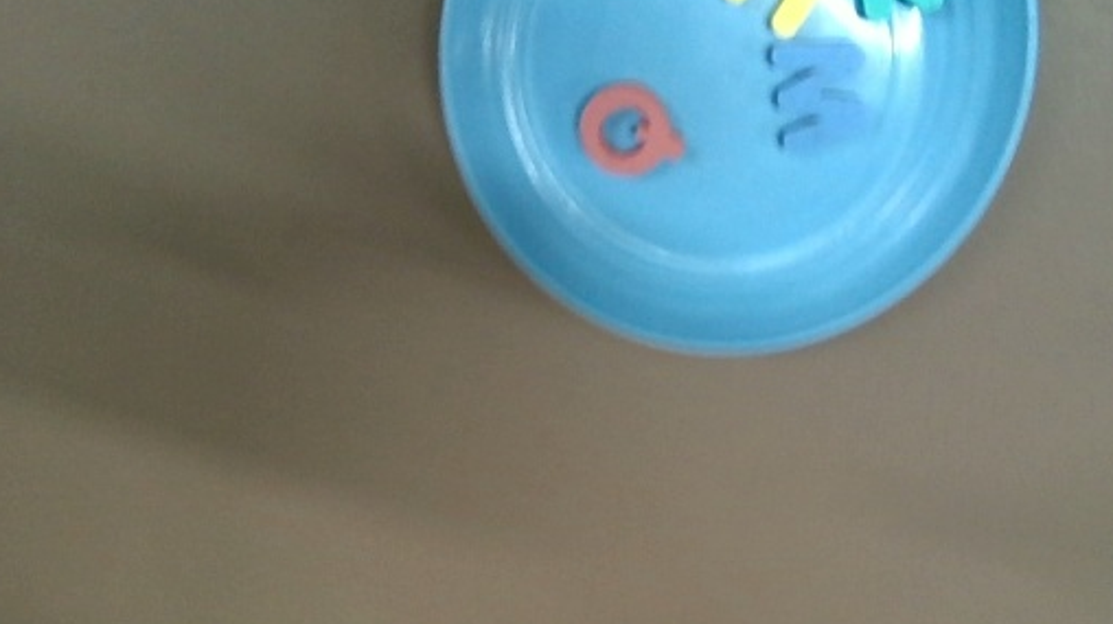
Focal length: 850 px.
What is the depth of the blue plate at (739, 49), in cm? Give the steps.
Real size: about 19.5 cm
Edges: (443, 89), (1030, 89)
Size in pixels = 1030 - 443 = 587 px
Depth = focal length * real size / size in pixels = 850 * 19.5 / 587 = 28.2 cm
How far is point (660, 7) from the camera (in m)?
0.293
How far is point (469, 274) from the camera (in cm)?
34.3
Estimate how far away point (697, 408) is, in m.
0.361
